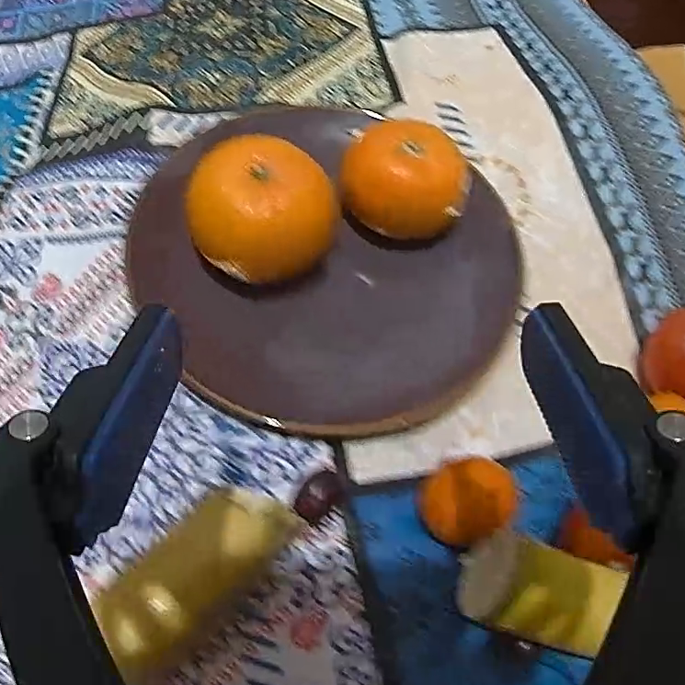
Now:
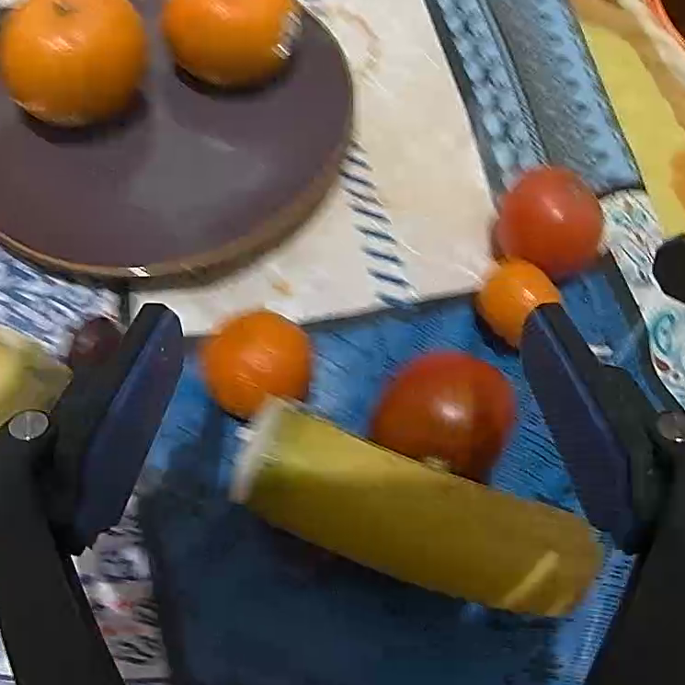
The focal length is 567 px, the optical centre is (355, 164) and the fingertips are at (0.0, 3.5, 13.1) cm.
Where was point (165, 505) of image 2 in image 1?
[396, 625]
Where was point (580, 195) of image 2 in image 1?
out of view
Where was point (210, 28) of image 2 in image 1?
[394, 190]
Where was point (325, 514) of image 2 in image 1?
[548, 620]
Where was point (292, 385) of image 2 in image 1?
[504, 517]
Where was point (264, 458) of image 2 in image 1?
[488, 580]
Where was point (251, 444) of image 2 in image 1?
[473, 569]
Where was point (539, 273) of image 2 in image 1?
[682, 401]
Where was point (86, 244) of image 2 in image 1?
[297, 402]
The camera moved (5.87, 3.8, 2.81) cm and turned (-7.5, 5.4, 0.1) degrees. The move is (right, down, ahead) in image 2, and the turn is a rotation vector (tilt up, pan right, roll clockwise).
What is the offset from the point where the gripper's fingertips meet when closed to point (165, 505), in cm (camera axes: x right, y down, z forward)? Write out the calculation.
Same point in image 1: (396, 625)
Lens distortion: too large to triangulate
Depth ≈ 14.7 cm
Right of the camera ≈ -5.9 cm
Down from the camera ≈ 10.7 cm
Offset = (right, down, depth) - fingertips = (-5.9, 10.7, 14.7) - (0.0, 3.5, 13.1) = (-5.9, 7.2, 1.6) cm
Would the fingertips close on that exact spot? no
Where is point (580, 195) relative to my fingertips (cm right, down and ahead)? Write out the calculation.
Same point in image 1: out of view, so can't triangulate
Depth ≈ 22.1 cm
Right of the camera ≈ 9.3 cm
Down from the camera ≈ 1.3 cm
Offset = (right, down, depth) - fingertips = (9.3, 1.3, 22.1) - (0.0, 3.5, 13.1) = (9.3, -2.2, 9.0) cm
Would the fingertips close on that exact spot? no
